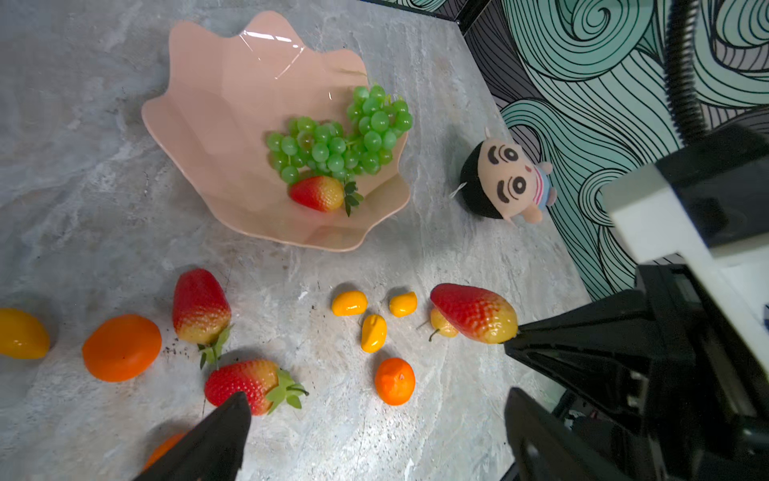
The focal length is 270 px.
> closest to cam between the peach-pink shell-shaped bowl and the black-haired plush doll?
the peach-pink shell-shaped bowl
> How long is the black-haired plush doll physically, in centimeters? Round it.
around 14 cm
